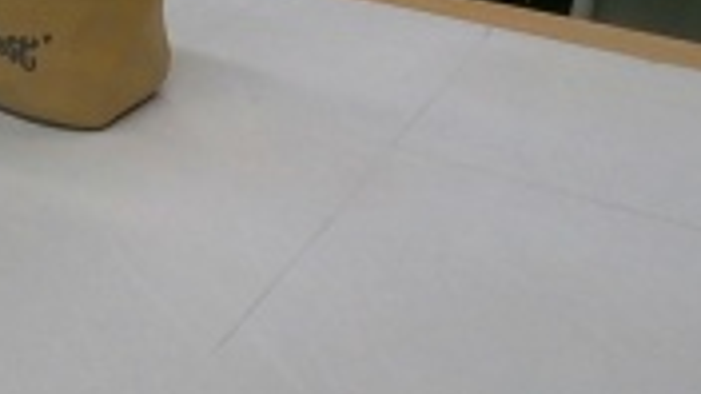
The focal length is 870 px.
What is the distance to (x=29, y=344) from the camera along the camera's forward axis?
224 mm

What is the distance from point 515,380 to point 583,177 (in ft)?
0.392

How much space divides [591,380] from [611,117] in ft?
0.547

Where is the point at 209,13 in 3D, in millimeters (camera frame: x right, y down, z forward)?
(-74, -96, 442)

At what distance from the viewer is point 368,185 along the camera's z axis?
1.021ft

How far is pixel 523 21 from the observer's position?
1.697ft

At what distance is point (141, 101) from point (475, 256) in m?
0.153

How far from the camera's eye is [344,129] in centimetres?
34.5

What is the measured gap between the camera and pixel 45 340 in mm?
227

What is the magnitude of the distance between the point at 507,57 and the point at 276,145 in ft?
0.488

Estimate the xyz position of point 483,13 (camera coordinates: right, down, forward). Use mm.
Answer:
(78, -109, 519)

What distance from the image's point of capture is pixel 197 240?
0.272m

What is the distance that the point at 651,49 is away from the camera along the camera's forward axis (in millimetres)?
488

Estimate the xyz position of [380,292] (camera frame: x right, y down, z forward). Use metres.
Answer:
(0.008, 0.028, 0.259)

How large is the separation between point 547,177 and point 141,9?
6.44 inches

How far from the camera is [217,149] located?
32.3cm

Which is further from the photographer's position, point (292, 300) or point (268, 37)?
point (268, 37)

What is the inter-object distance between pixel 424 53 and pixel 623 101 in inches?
3.62

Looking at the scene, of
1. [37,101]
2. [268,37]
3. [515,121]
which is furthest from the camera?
[268,37]

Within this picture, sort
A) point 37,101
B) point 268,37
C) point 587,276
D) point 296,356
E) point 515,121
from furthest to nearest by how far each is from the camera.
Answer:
point 268,37 > point 515,121 > point 37,101 > point 587,276 > point 296,356

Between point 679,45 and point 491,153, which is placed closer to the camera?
point 491,153

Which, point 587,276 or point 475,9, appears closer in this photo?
point 587,276

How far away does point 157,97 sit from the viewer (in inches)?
13.99
